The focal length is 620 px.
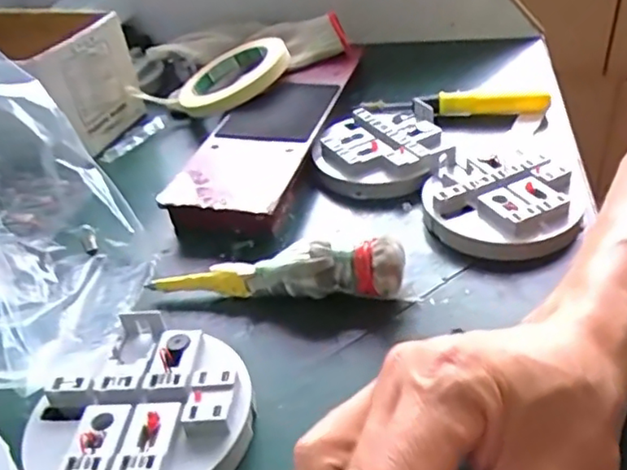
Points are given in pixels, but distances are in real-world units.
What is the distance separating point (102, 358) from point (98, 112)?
10.71 inches

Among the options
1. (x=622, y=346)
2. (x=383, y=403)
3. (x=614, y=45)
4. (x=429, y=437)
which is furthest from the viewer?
(x=614, y=45)

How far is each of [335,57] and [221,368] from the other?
1.259ft

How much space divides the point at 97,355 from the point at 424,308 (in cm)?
17.9

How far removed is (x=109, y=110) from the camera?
55.2cm

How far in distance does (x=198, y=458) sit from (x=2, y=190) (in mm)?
302

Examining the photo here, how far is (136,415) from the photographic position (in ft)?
0.949

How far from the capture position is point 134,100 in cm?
58.0

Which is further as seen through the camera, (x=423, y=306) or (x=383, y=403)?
(x=423, y=306)

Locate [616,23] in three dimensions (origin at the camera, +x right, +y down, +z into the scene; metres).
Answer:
(0.699, -0.487, 1.389)

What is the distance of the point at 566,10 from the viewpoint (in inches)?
53.32

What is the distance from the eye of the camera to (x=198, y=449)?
27.8 centimetres

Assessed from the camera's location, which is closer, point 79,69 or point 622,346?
point 622,346

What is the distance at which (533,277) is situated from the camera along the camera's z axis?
1.200 feet

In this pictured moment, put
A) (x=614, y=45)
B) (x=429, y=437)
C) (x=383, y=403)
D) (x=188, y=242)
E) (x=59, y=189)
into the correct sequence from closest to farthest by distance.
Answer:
1. (x=429, y=437)
2. (x=383, y=403)
3. (x=188, y=242)
4. (x=59, y=189)
5. (x=614, y=45)

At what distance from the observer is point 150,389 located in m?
0.302

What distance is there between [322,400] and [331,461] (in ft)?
0.304

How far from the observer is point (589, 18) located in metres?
1.371

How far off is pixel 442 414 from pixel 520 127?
37.2cm

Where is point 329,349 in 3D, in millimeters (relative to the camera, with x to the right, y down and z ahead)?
(9, 62, 338)

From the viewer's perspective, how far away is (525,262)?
0.375 m

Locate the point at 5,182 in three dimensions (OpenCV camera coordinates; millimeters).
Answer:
(-232, -40, 484)
